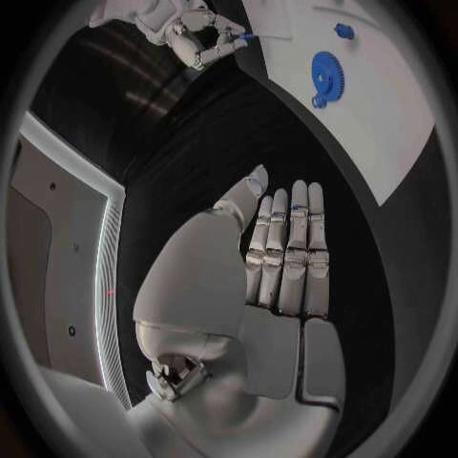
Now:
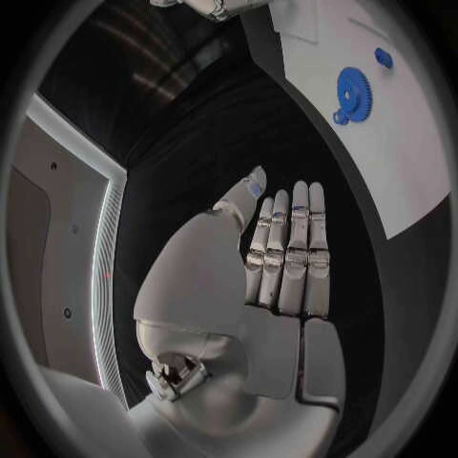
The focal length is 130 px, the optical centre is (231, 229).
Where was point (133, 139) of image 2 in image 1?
[129, 156]
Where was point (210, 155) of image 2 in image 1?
[204, 163]
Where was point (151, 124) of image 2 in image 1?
[146, 139]
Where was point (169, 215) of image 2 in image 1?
[168, 226]
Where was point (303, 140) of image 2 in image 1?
[294, 138]
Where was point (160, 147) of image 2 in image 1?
[156, 161]
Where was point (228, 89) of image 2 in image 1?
[218, 98]
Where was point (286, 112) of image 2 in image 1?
[276, 113]
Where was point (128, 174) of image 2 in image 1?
[126, 190]
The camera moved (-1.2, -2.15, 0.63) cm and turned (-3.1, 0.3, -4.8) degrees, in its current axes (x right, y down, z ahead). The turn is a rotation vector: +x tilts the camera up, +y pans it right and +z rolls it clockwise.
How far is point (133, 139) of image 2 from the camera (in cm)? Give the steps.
Match in image 1: (129, 156)
Lens distortion: too large to triangulate
Depth ≈ 101.7 cm
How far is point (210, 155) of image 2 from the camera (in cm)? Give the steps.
Match in image 1: (204, 163)
Lens distortion: too large to triangulate
Depth ≈ 78.4 cm
